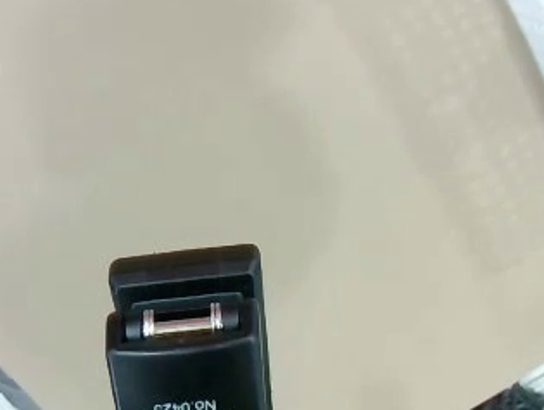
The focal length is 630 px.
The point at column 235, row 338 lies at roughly 106 millimetres from the camera.
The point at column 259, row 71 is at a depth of 373 millimetres.
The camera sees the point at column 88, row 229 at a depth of 395 millimetres.
